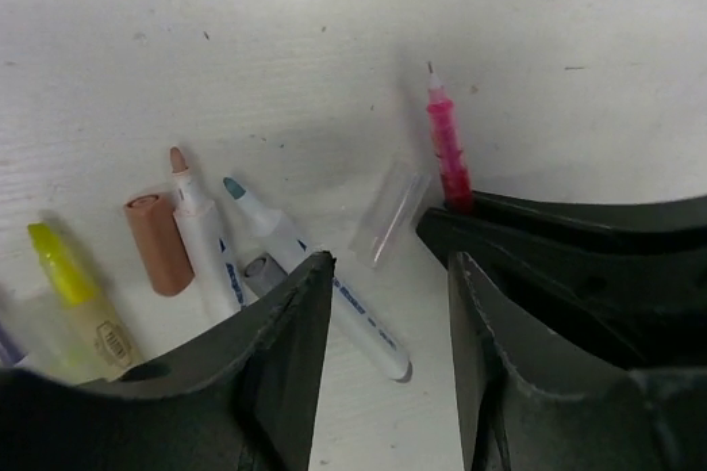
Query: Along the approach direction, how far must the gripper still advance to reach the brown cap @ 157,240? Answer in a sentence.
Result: It's 12 mm.
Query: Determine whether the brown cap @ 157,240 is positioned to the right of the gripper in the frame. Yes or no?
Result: no
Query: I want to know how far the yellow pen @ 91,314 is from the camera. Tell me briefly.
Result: About 157 mm from the camera.
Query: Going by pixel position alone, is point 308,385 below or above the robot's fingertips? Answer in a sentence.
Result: Point 308,385 appears below the robot's fingertips in the shot.
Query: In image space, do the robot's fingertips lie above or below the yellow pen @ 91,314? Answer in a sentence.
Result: The robot's fingertips appear above the yellow pen @ 91,314 in the frame.
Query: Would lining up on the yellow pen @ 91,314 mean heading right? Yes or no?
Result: no
